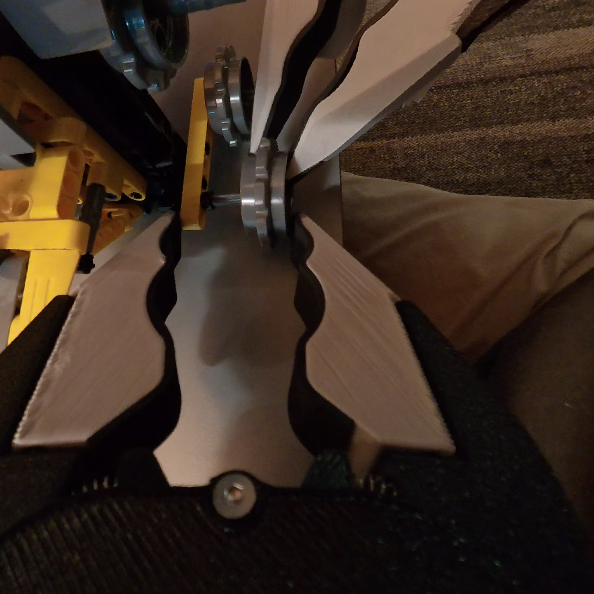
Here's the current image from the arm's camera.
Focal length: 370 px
- What's the camera's distance to the spot at [293, 419]? No need to be exact.
- Roughly 8cm
- Estimate how far from the lens the spot at [461, 13] is. No need to be exact.
- Roughly 10cm
- Quick one: depth of the spot at [4, 64]? No need to be exact.
- Roughly 7cm
- Compute the depth of the spot at [476, 32] in camera coordinates. No need to be exact.
- Roughly 10cm
